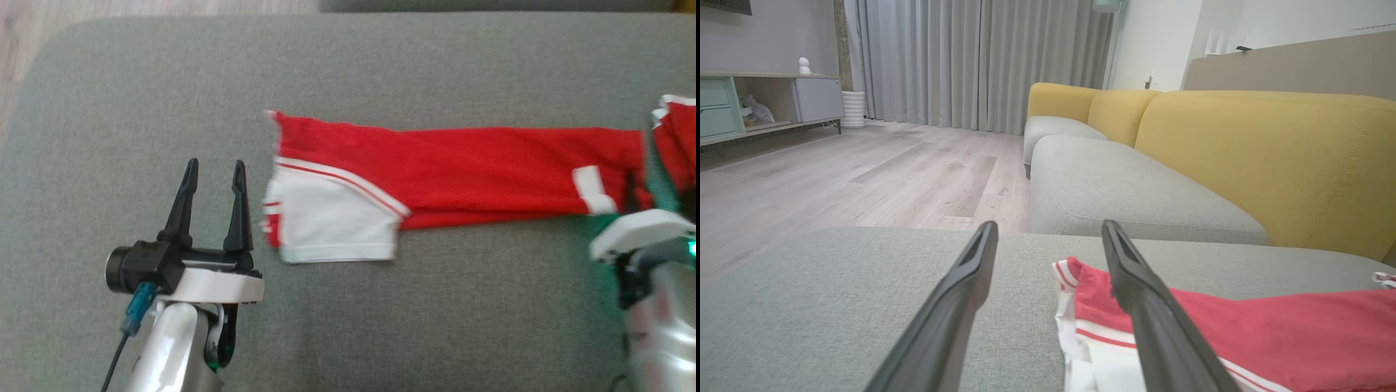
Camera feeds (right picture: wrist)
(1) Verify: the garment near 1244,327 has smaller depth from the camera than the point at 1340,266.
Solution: Yes.
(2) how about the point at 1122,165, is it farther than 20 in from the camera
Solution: Yes.
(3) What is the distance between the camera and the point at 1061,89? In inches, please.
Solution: 102.9 in.
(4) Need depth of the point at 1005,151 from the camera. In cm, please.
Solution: 254.5 cm.
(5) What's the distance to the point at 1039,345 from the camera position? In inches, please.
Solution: 8.3 in.
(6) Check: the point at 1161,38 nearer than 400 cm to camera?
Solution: Yes.
